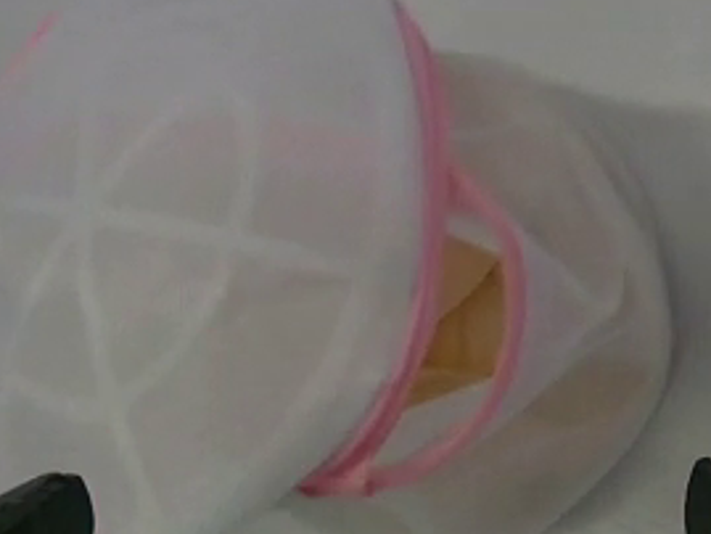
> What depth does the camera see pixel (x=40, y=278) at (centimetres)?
24.2 cm
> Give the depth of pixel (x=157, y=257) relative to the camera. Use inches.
8.7 in
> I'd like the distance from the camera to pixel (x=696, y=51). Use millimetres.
298 mm
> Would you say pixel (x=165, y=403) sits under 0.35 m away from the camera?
yes
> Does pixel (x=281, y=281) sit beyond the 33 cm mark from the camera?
no
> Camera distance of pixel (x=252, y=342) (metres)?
0.207 m
